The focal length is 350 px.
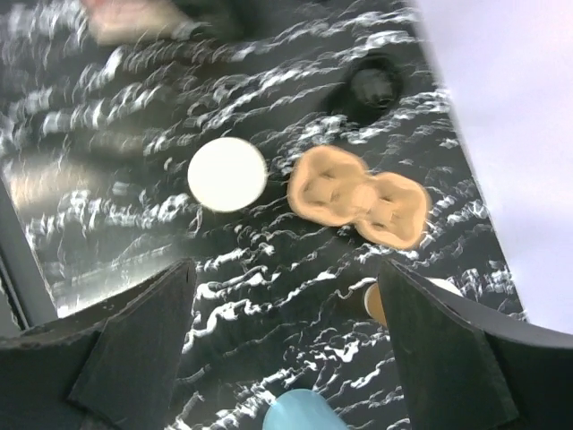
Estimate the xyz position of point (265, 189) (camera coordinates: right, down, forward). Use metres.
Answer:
(-0.038, -0.045, 0.538)

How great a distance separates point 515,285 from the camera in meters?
0.657

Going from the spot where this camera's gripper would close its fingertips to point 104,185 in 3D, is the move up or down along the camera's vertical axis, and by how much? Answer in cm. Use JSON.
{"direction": "up", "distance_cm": 6.4}

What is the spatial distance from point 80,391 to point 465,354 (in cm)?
7.9

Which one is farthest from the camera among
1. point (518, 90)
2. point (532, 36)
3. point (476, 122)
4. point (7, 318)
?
point (476, 122)

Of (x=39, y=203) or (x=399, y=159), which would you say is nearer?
(x=39, y=203)

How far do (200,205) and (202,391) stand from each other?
0.862 ft

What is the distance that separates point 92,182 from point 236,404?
1.215 feet

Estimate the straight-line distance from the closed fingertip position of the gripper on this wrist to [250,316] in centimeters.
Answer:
39.1

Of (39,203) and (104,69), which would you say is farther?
(104,69)

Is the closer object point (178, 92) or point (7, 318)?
point (7, 318)

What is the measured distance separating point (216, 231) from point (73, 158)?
0.702 ft

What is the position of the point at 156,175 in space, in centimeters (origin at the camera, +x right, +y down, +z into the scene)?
(-19.0, -6.2, 49.6)

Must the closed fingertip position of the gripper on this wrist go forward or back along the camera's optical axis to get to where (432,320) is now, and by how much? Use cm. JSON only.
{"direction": "back", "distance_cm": 5.7}

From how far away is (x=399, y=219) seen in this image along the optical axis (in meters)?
0.559

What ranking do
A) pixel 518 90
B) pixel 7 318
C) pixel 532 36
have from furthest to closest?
pixel 518 90
pixel 532 36
pixel 7 318

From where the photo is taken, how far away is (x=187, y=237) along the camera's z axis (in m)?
0.501

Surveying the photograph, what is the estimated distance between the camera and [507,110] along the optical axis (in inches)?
21.51

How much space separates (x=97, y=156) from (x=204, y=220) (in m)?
0.169

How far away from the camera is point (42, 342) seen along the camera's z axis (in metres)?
0.063

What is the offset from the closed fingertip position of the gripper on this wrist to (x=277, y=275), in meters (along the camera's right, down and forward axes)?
(-0.016, 0.066, 0.383)

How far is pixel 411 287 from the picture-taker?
0.109 m

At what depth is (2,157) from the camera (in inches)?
17.58

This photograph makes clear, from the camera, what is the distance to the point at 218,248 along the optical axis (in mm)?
511

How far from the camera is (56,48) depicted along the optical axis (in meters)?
0.474

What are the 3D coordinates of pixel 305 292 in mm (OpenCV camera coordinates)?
(24, 114, 542)

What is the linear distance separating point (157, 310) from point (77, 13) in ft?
1.827
